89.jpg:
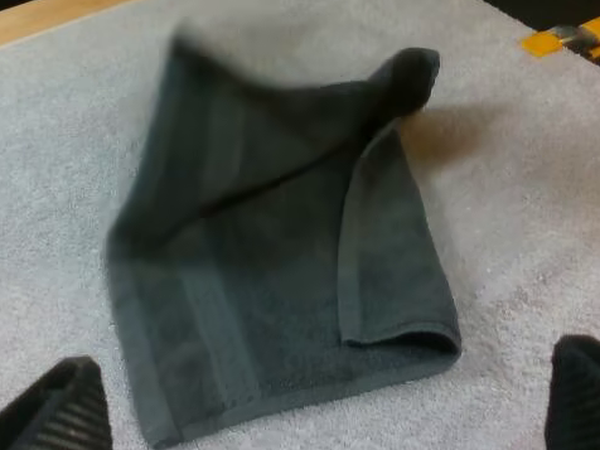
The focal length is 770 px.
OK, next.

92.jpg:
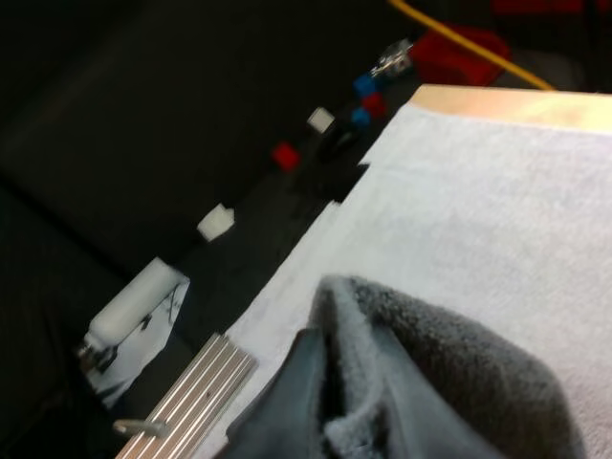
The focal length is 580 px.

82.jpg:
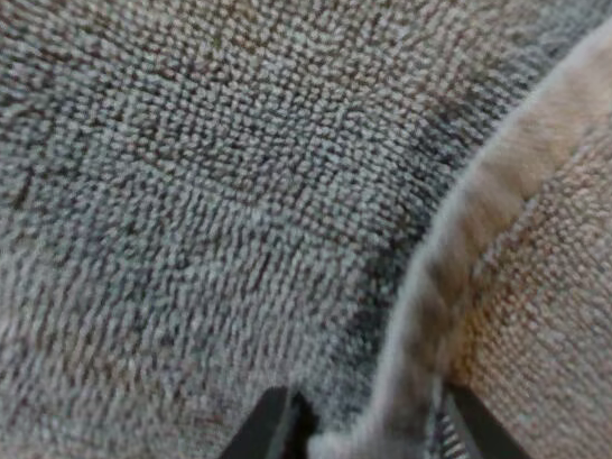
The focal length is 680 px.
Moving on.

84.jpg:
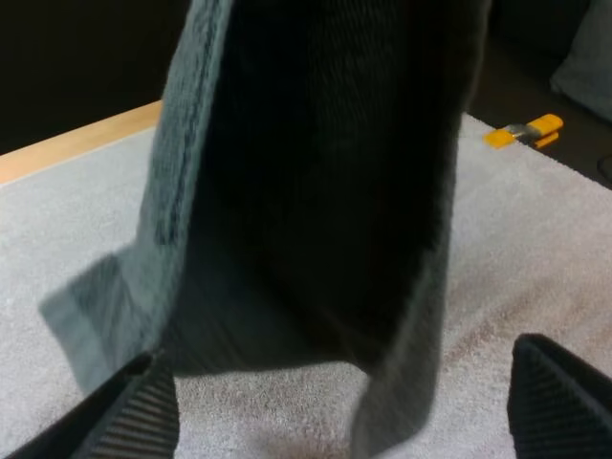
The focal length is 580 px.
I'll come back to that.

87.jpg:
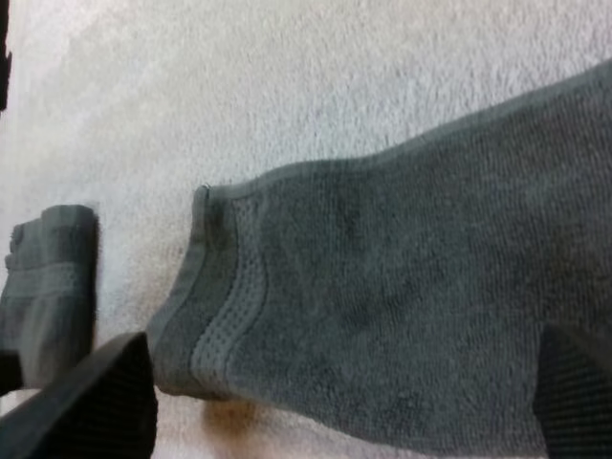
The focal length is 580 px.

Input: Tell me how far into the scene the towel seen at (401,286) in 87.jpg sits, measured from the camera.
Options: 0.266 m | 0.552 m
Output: 0.266 m
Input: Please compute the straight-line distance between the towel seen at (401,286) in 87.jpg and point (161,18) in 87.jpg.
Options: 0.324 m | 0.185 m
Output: 0.324 m
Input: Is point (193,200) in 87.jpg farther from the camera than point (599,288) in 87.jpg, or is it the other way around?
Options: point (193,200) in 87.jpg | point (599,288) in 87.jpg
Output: point (193,200) in 87.jpg
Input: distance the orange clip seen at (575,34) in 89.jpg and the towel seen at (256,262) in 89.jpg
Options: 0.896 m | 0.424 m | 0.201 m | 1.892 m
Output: 0.424 m
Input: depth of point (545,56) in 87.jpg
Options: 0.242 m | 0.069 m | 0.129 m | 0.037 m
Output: 0.242 m
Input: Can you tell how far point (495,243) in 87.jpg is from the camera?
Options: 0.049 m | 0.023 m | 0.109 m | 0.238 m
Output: 0.238 m
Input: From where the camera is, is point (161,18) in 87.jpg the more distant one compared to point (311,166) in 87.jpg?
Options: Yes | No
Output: Yes
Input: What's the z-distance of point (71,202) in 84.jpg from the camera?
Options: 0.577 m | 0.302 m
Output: 0.577 m
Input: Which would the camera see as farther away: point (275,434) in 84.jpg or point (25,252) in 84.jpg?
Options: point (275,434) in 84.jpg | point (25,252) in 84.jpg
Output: point (25,252) in 84.jpg
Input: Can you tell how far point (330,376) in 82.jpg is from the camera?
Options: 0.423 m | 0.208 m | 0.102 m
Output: 0.102 m
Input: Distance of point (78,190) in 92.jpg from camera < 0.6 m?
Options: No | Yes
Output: No
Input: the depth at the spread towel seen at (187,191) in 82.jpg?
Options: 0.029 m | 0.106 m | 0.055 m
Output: 0.106 m
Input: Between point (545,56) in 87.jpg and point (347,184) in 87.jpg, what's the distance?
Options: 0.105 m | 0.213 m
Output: 0.105 m
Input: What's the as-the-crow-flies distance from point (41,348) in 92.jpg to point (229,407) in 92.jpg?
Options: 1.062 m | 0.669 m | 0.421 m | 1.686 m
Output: 0.669 m
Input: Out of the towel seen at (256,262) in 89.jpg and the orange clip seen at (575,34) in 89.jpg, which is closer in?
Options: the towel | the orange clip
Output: the towel
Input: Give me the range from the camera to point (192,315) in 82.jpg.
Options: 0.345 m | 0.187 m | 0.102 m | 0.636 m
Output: 0.102 m
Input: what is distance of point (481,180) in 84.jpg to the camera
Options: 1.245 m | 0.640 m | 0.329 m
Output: 0.640 m
